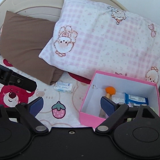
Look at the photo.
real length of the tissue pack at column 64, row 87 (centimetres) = 8.6
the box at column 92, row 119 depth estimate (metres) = 0.303
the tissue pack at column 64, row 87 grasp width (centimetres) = 4.7
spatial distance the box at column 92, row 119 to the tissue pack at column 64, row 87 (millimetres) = 224
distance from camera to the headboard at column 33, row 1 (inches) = 22.0
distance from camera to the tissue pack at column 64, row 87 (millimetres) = 488
